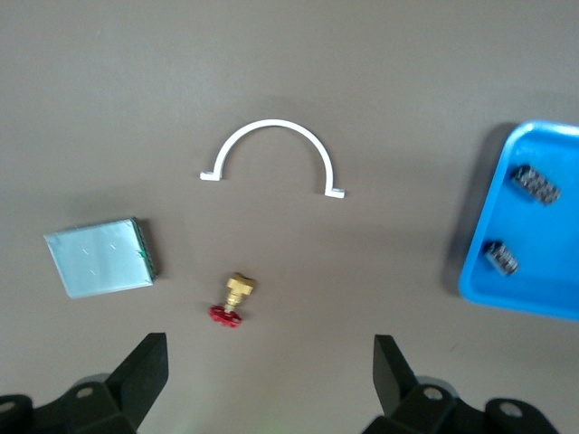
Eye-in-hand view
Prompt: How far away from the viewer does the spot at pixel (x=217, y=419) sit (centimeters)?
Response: 61.5 centimeters from the camera.

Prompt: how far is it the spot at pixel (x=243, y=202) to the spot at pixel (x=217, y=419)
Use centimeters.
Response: About 39.9 centimeters, straight-line.

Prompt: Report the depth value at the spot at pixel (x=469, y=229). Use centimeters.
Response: The spot at pixel (x=469, y=229) sits about 51.4 centimeters away.

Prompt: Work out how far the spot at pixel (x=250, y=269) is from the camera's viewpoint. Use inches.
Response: I'd say 21.1 inches.

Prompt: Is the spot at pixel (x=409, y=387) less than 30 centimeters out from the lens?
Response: Yes

